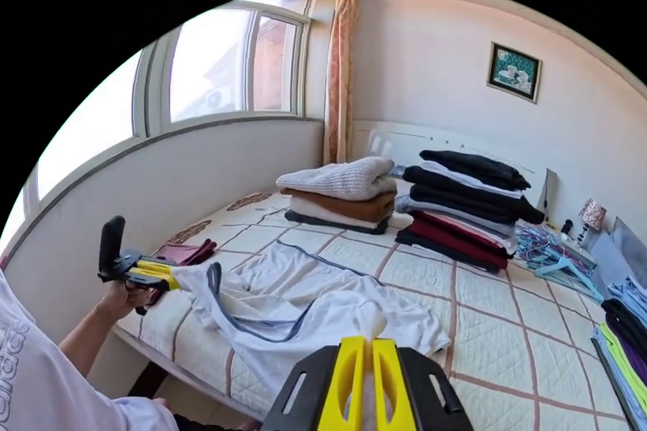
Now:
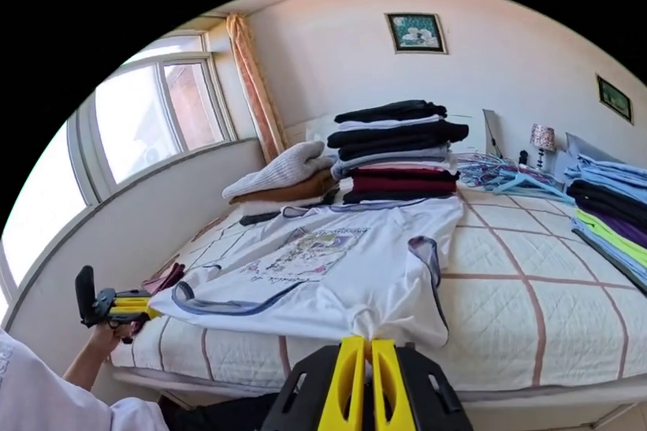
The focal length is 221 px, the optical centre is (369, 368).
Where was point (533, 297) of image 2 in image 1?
[537, 419]
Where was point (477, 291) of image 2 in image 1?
[496, 406]
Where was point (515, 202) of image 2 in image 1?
[551, 291]
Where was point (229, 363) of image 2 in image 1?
[254, 392]
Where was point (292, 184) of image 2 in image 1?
[352, 200]
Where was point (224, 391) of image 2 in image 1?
[239, 408]
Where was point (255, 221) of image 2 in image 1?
[300, 220]
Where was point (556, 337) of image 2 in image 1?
out of view
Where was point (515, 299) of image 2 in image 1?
[523, 421]
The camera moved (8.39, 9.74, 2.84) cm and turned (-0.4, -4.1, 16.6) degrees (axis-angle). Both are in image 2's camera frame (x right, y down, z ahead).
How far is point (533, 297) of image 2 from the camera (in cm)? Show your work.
Same point in image 1: (537, 419)
Lens distortion: too large to triangulate
Depth ≈ 25.0 cm
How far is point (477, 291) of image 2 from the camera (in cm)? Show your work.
Same point in image 1: (496, 406)
Lens distortion: too large to triangulate
Depth ≈ 26.9 cm
